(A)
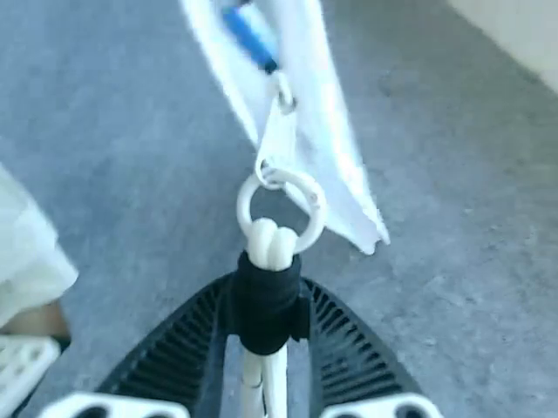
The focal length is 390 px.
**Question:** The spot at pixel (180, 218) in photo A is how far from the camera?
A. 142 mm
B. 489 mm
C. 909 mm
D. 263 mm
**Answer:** D

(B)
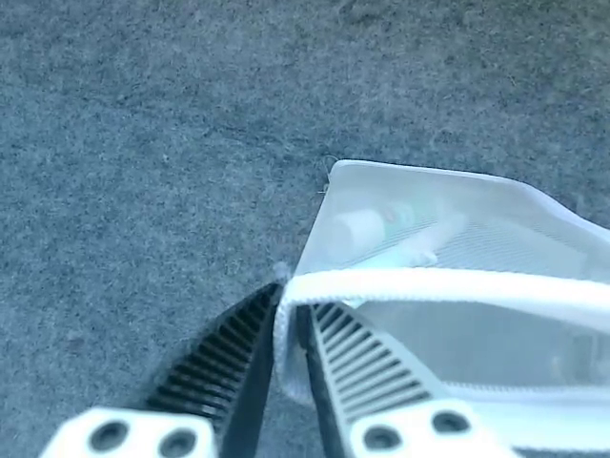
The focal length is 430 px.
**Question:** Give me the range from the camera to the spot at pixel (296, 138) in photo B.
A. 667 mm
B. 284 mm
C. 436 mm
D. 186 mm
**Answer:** B

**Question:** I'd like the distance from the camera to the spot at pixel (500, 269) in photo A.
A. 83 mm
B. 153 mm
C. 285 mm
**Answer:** C

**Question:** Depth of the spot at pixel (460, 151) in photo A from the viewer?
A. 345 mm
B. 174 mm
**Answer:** A

